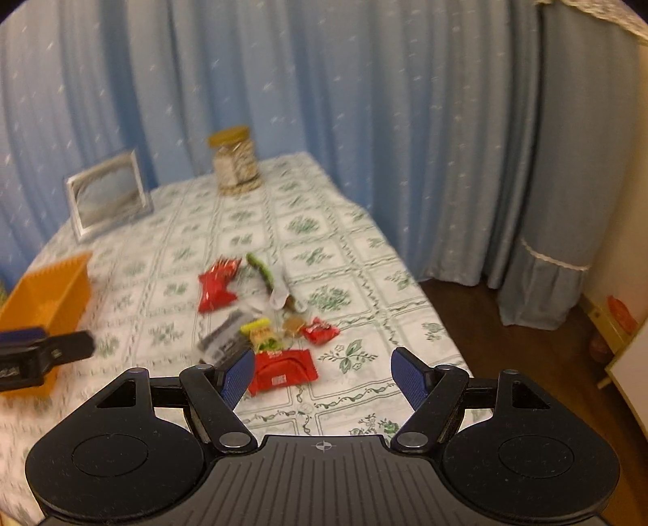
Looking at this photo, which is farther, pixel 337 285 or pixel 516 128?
pixel 516 128

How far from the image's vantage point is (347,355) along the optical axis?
288mm

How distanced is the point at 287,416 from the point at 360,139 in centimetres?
92.3

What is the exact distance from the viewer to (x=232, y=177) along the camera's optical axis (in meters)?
0.602

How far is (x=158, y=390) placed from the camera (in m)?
0.078

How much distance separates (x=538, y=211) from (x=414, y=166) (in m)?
0.531

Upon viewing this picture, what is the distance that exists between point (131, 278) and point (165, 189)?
436mm

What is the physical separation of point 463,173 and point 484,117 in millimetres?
261

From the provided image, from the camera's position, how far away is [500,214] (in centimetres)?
115.4

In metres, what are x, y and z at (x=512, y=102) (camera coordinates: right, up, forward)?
(0.719, 0.675, 0.838)

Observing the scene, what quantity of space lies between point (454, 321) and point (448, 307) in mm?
87

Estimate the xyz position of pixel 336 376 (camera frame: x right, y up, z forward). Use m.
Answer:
(0.013, -0.089, 0.270)

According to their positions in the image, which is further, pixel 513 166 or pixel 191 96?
pixel 513 166

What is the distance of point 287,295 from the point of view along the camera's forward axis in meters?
0.327

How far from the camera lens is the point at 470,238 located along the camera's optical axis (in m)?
1.258

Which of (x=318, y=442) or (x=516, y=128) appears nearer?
(x=318, y=442)

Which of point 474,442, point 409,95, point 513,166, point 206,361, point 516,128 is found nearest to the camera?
point 474,442

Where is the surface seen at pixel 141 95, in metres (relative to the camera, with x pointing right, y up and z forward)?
(-0.500, 0.509, 0.609)

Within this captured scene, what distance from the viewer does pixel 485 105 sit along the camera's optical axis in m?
0.882

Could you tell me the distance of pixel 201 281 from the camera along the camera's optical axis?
37.8cm

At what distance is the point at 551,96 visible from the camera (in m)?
0.672

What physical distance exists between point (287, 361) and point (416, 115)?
91.4 centimetres

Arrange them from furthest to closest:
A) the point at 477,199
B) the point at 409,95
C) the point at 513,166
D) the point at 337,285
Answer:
the point at 477,199 > the point at 513,166 > the point at 409,95 > the point at 337,285
